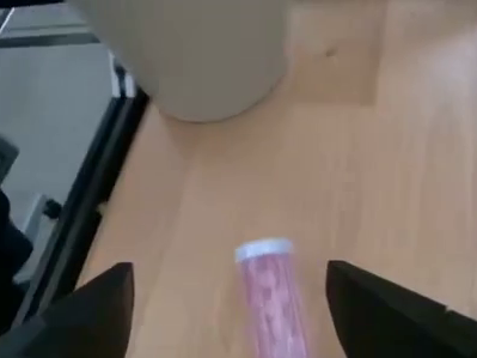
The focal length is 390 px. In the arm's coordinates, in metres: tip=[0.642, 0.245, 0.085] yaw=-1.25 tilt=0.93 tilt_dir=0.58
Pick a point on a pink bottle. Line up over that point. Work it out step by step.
Pink bottle: at (264, 255)
Going straight down, the gripper lands at: (279, 337)
Error right in the picture ≈ -0.002 m
Error up in the picture ≈ 0.036 m
Picture right, in the arm's axes = (cos(yaw), sin(yaw)) = (cos(-1.25), sin(-1.25)) = (0.315, -0.949)
Picture up, in the arm's axes = (-sin(yaw), cos(yaw)) = (0.949, 0.315)
Move = error right * picture right + error up * picture up = -0.002 * (0.315, -0.949) + 0.036 * (0.949, 0.315) = (0.034, 0.013) m
Target = tip + move = (0.642, 0.245) + (0.034, 0.013) = (0.676, 0.258) m
Length of the move = sqrt(0.034^2 + 0.013^2) = 0.036 m
Lined up before the move (within 0.02 m)? 0.036 >= 0.02, so no
